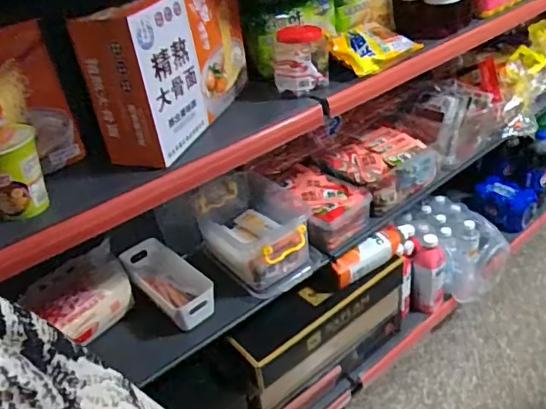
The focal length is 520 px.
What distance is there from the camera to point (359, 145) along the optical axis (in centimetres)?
139.3

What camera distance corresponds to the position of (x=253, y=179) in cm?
126.9

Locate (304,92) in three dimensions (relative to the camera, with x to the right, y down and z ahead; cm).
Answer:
(5.9, -21.3, 98.8)

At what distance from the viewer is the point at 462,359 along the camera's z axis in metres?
1.57

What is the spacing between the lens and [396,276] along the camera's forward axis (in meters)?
1.37

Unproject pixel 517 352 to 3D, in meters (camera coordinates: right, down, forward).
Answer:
(0.728, 0.439, 1.569)

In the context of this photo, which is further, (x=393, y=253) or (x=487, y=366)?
(x=487, y=366)

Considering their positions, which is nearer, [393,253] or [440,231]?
[393,253]

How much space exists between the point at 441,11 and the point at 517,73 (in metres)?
0.50

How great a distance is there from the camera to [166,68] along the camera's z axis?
2.576ft

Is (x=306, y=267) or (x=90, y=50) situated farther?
(x=306, y=267)

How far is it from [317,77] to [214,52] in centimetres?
21.1

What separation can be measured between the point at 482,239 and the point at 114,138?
116.2 cm

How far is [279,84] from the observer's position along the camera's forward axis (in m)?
1.00

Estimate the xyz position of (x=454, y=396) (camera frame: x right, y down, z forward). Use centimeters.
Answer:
(51.0, 53.9, 148.5)

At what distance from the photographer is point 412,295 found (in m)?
1.52

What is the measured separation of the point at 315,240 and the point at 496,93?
699 mm

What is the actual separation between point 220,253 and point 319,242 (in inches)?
9.01

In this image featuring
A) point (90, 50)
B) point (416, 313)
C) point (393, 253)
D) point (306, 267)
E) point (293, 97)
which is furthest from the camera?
point (416, 313)

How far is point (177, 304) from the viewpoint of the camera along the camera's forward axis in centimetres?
105.6

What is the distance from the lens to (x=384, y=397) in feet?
4.95

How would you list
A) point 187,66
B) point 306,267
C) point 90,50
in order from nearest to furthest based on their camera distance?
point 90,50 < point 187,66 < point 306,267

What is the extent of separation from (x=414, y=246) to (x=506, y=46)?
2.596 ft
